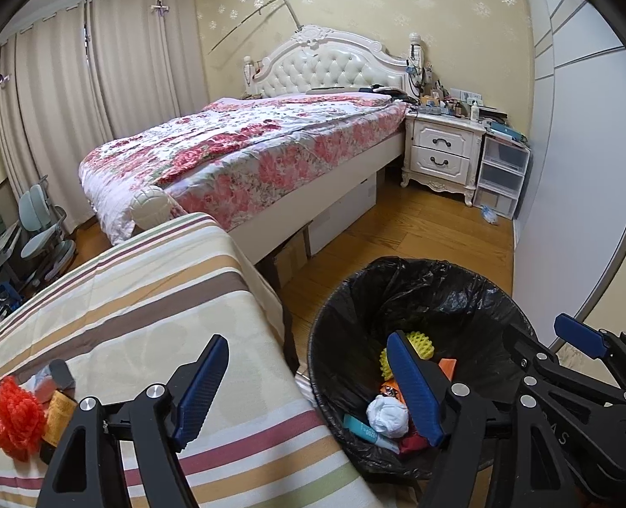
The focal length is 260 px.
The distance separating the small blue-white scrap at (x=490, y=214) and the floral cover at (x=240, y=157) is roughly 1541 mm.
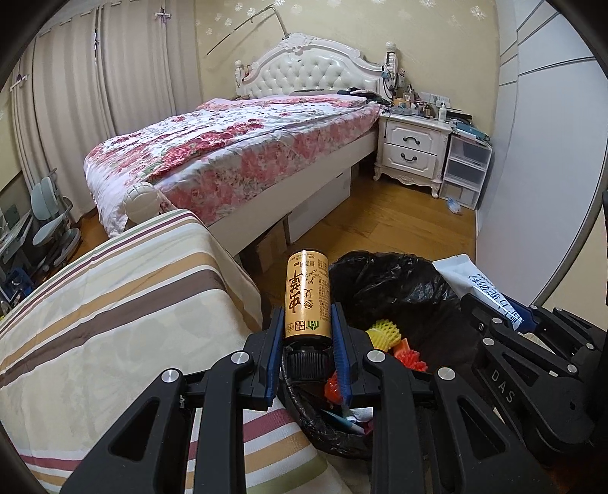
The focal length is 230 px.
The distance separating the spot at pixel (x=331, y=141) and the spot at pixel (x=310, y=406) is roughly 1128 mm.
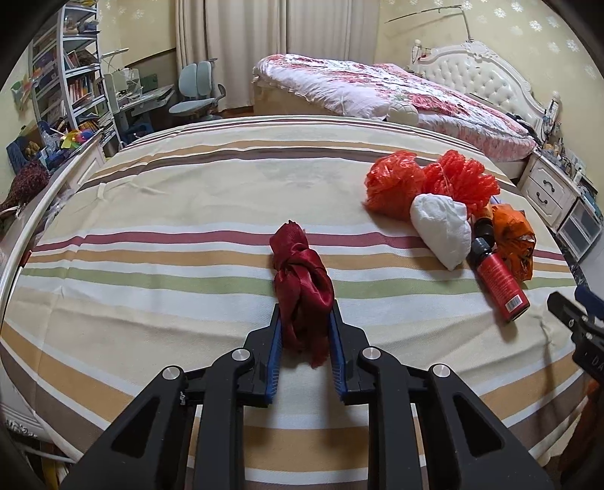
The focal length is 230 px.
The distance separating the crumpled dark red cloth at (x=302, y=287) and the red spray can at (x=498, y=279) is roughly 141 mm.
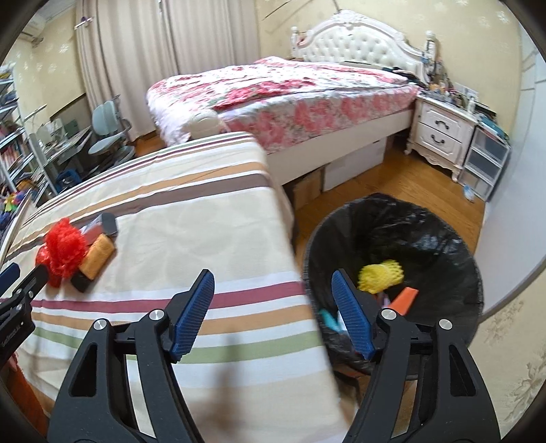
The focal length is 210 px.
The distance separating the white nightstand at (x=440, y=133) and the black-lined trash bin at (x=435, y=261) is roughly 1514 mm.
